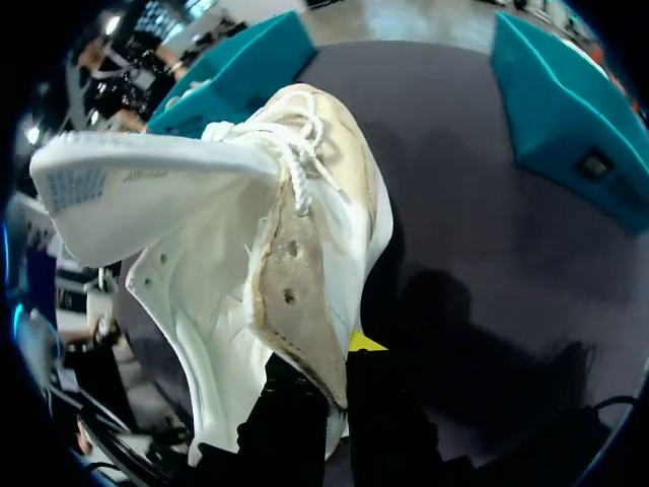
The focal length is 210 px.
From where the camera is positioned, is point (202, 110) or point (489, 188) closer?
point (489, 188)

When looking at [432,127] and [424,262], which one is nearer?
[424,262]

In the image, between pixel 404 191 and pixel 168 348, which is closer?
pixel 404 191

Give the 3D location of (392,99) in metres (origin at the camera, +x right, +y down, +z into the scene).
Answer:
(0.082, -0.225, 0.257)

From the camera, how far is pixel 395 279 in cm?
21.1

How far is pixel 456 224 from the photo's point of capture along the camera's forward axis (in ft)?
0.660

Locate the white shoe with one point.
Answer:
(233,244)

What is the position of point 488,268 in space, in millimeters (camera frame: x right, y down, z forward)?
(155, 20, 182)

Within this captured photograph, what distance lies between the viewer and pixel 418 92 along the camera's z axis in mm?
247

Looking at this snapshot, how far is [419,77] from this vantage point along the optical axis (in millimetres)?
253

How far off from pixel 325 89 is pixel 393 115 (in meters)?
0.149

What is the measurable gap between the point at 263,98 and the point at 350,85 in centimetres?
15.5

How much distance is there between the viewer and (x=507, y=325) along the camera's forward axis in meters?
0.162

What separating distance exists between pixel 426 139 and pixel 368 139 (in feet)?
0.250

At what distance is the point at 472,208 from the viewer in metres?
0.199

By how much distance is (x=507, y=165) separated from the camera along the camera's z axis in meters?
0.190

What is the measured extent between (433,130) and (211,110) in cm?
34.9

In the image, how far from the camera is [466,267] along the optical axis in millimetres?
190
